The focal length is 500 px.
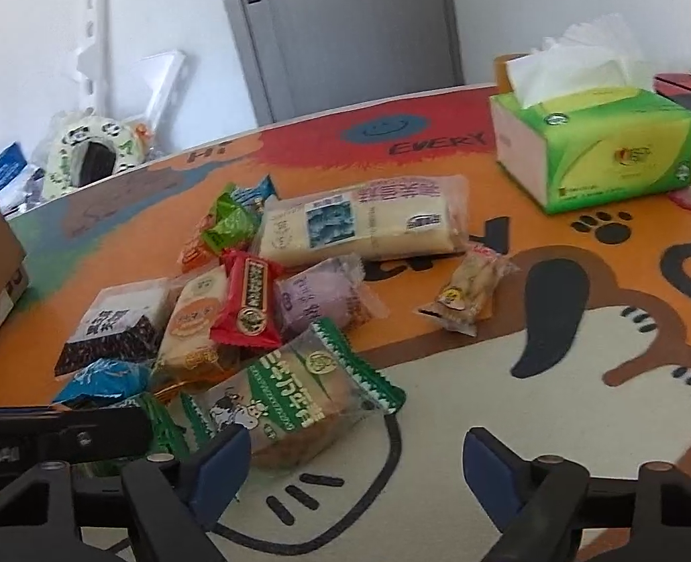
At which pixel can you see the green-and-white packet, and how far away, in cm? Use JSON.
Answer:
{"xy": [294, 403], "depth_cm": 19.2}

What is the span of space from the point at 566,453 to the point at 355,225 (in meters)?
0.171

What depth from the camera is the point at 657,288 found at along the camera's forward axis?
0.754 ft

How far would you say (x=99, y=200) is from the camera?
0.539 m

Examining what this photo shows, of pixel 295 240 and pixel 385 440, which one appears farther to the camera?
pixel 295 240

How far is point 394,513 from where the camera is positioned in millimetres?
165

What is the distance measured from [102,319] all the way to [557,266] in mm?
254

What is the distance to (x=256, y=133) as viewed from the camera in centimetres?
59.8

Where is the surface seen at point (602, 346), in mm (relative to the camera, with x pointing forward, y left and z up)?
(208, -118, -28)

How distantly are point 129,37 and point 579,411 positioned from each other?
2.021 m

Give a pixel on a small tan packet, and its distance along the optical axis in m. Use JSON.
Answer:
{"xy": [465, 289], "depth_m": 0.236}

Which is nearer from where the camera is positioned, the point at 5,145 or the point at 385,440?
the point at 385,440

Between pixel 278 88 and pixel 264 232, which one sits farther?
pixel 278 88

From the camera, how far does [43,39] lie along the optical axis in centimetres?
158.9

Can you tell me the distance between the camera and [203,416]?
20.3 centimetres

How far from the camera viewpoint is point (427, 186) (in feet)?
0.943

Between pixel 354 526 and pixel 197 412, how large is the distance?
3.36 inches

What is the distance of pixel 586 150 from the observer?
278 millimetres

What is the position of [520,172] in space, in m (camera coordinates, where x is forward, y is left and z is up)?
(0.334, -0.122, 0.078)
